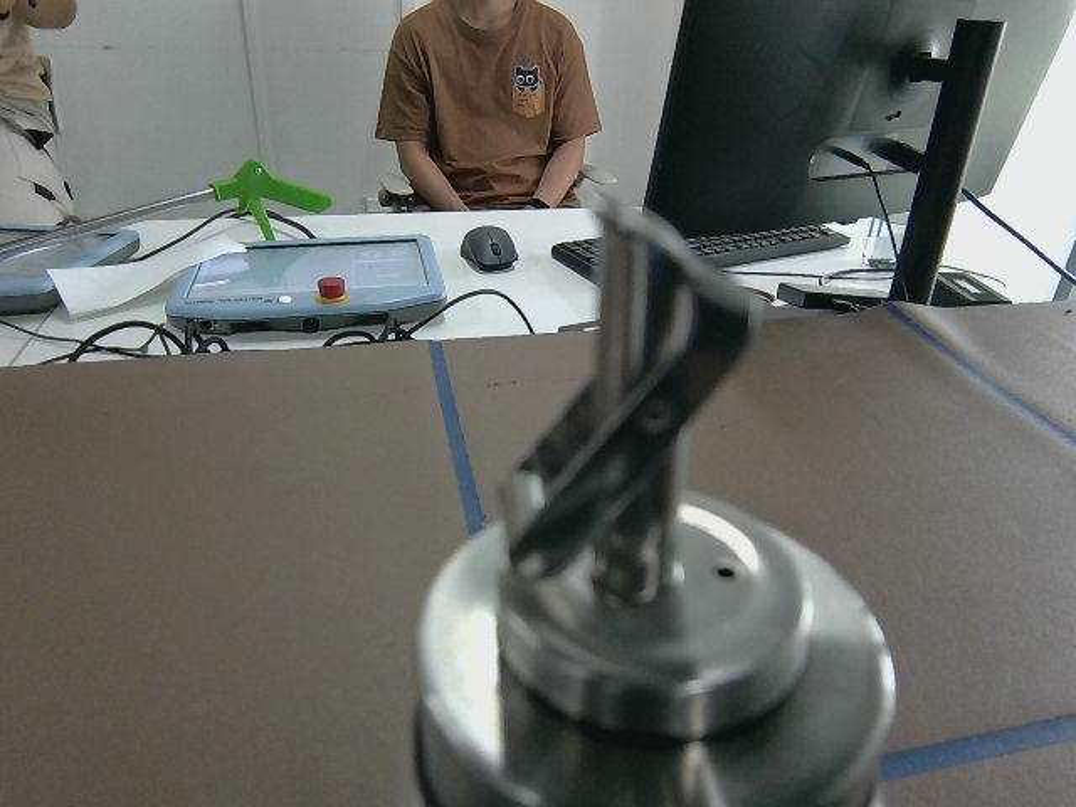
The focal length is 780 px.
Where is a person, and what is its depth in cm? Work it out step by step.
Pixel: (490, 101)
Edge pixels: (380, 105), (596, 105)
Size in the image = 596 - 380 = 216 px
True size: about 52.7 cm
Depth = focal length * true size / size in the image = 780 * 52.7 / 216 = 190.3 cm
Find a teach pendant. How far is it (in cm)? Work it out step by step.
Pixel: (311, 286)
Edge pixels: (169, 293), (445, 281)
Size in the image = sqrt((445 - 169)^2 + (293 - 281)^2) = 276 px
True size: about 29.9 cm
Depth = focal length * true size / size in the image = 780 * 29.9 / 276 = 84.5 cm
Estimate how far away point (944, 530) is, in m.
0.425
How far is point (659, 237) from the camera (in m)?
0.139
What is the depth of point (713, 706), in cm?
14.9
